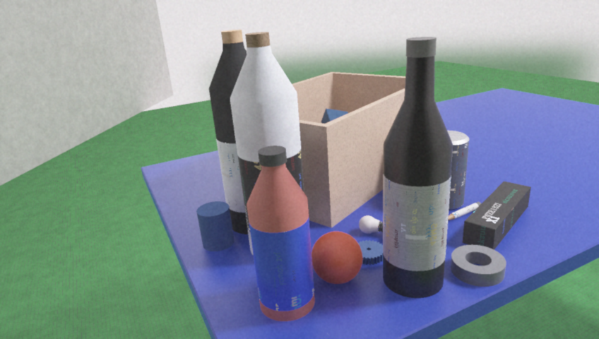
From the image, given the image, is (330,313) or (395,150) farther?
(330,313)

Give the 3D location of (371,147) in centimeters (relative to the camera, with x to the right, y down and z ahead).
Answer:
(12.6, -3.8, 74.2)

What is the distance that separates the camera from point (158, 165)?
1013mm

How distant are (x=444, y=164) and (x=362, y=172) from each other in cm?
27.8

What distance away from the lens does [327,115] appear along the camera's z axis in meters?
0.940

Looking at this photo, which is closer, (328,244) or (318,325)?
(318,325)

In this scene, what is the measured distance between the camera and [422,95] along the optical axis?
1.464 ft

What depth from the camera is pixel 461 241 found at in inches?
24.66

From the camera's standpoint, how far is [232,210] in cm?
68.3

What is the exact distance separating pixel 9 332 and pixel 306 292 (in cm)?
162.6

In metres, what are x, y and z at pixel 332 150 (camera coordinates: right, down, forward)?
(0.050, -0.030, 0.647)

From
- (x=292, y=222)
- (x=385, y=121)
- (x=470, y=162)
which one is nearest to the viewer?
(x=292, y=222)

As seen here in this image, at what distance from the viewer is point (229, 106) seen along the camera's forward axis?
0.608m

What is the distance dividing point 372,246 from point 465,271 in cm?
13.1

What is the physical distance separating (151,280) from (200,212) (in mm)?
1364

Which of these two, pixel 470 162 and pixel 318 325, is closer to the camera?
pixel 318 325

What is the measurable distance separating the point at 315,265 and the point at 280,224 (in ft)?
0.379

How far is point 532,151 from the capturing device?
0.927 metres

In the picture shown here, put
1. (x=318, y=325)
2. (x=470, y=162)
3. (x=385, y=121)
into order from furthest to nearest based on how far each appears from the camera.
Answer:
(x=470, y=162)
(x=385, y=121)
(x=318, y=325)

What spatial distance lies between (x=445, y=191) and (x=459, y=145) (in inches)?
8.67

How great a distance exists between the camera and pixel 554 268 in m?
0.565

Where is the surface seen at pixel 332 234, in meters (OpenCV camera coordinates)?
(0.042, 0.083, 0.544)

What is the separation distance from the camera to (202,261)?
625 mm
